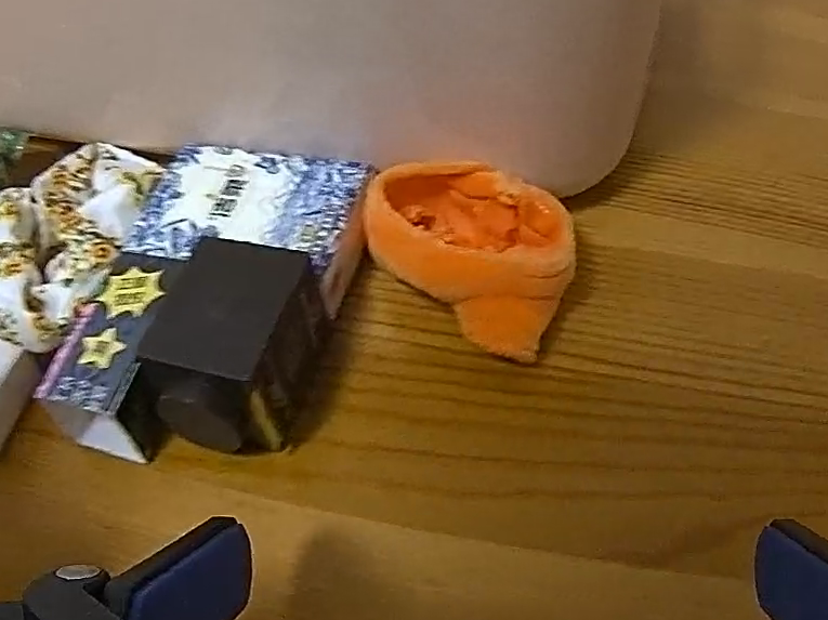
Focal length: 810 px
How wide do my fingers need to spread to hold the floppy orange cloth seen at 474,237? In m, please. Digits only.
0.056
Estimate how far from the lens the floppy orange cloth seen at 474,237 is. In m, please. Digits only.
0.213
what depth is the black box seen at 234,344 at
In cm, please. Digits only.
17.4
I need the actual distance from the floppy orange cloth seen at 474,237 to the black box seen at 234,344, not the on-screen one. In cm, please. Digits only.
7.1
